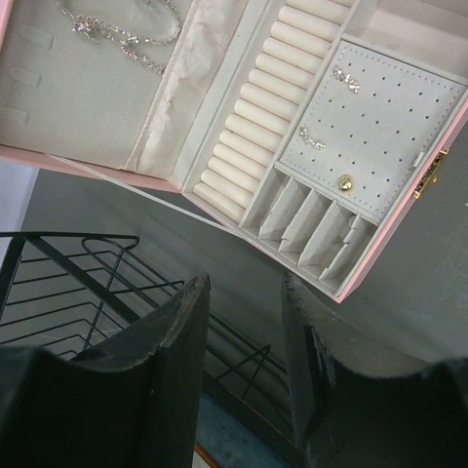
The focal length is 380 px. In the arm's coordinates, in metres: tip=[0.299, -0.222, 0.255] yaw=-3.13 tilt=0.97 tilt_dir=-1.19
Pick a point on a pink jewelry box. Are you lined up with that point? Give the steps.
Pink jewelry box: pixel (429, 73)
Spot straight below the gripper: (346, 259)
Error right in the image ≈ 0.059 m
Error up in the image ≈ 0.127 m
Image right, in the arm's axes = (cos(yaw), sin(yaw)) = (cos(-3.13), sin(-3.13)) = (-1.000, -0.012)
Image up, in the arm's axes = (-sin(yaw), cos(yaw)) = (0.012, -1.000)
Move = error right × image right + error up × image up = 0.059 × (-1.000, -0.012) + 0.127 × (0.012, -1.000) = (-0.057, -0.128) m
Goal = tip + move = (0.299, -0.222) + (-0.057, -0.128) = (0.242, -0.350) m
Distance to move = √((-0.057)² + (-0.128)²) = 0.140 m
Lined up (within 0.02 m)? 0.140 ≥ 0.02, so no
